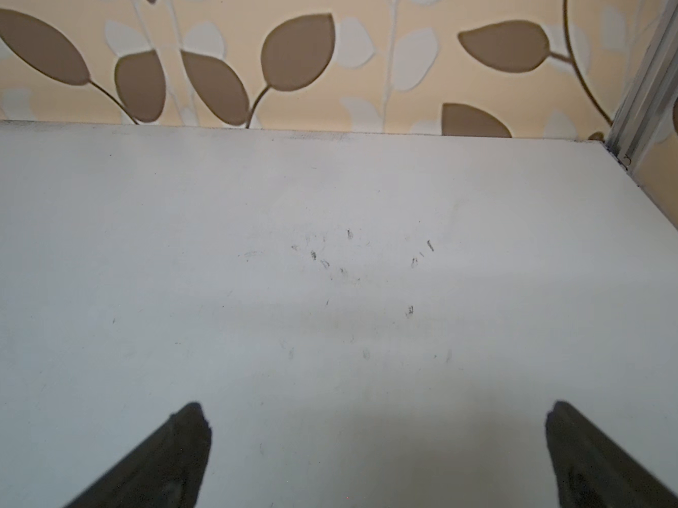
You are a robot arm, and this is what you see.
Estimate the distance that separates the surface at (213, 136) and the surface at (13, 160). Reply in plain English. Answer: roughly 21.5 centimetres
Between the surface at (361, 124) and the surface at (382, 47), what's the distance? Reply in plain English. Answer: Approximately 9.7 centimetres.
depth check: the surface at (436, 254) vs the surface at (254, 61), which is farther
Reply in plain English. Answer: It's the surface at (254, 61).
